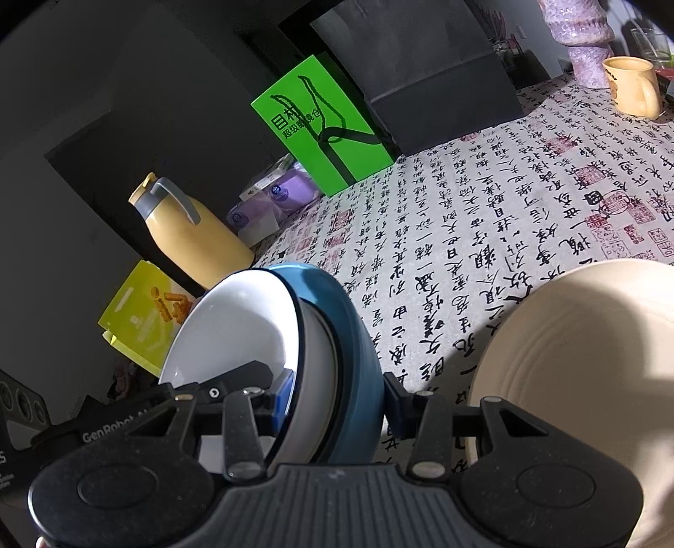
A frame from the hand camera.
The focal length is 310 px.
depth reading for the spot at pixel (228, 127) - 255.5 centimetres
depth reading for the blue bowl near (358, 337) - 11.7 centimetres
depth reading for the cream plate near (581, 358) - 16.9 centimetres
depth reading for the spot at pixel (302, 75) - 48.8 centimetres
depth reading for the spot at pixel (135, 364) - 184.3 centimetres
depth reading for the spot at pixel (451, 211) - 38.2 centimetres
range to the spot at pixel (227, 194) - 303.0 centimetres
